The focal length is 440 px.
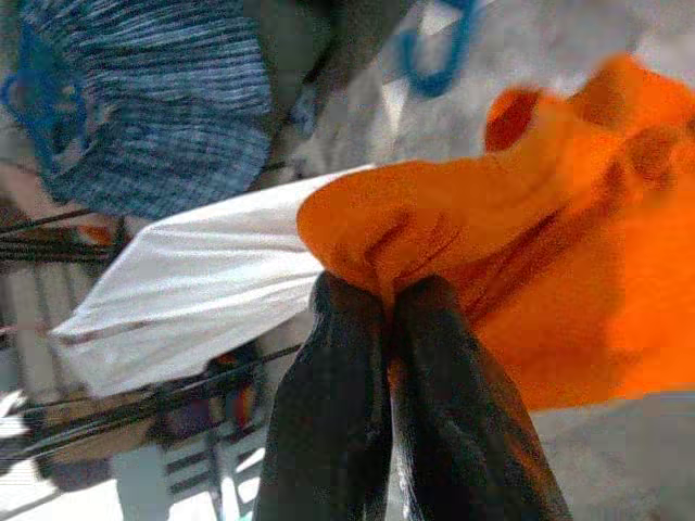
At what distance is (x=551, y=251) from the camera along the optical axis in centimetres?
10.8

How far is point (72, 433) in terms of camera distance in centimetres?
110.6

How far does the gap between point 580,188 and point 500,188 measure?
1.12 inches

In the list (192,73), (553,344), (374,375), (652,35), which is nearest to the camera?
(374,375)

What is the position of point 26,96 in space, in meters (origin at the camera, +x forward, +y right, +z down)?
(1.010, -0.744, -0.379)

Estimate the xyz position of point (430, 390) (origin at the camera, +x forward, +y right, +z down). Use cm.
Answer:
(6.1, 1.1, 1.8)

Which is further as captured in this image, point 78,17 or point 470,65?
point 470,65

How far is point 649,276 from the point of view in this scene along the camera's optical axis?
10.9cm

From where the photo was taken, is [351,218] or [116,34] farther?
[116,34]

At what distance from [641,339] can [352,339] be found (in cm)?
8.8

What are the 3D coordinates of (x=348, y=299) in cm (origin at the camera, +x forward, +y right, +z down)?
(7.3, 0.0, 0.6)

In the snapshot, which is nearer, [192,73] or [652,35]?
[652,35]

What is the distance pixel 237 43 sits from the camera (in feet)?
2.636

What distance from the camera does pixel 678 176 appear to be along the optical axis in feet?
0.366

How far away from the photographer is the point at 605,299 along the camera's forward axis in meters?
0.108

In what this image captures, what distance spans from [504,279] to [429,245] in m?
0.039

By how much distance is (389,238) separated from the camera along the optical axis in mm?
75

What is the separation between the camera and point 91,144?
2.495 feet

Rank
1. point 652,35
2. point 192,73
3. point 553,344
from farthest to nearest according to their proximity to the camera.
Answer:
1. point 192,73
2. point 652,35
3. point 553,344

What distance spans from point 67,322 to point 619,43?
924mm

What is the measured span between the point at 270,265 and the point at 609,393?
2.053 ft

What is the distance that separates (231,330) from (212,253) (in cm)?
15.5

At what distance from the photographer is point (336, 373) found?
2.42 inches
